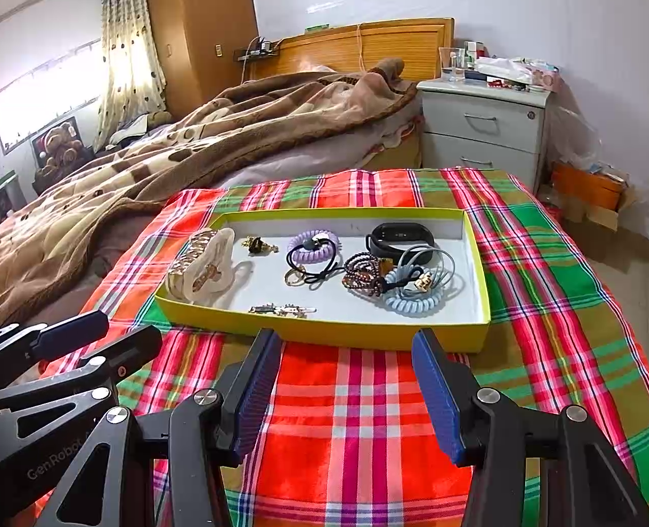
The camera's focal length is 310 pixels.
Determine whether the point at <388, 162> is positioned farther from the camera than the point at <123, 453>. Return JSON.
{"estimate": true}
Distance from camera: which is greater, the point at <541, 333> or the point at <110, 346>? Return JSON.
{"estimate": "point at <541, 333>"}
Check whether the distance from the camera to the point at <260, 460> is below 0.07 m. Return JSON.
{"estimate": false}
Checking: how far is the point at <236, 199> from my camera right now (m)? Return JSON.
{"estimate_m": 0.450}
Based on this photo, what's the distance between the point at <567, 334> and the point at <236, 199> (m)? Return JSON.
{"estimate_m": 0.444}
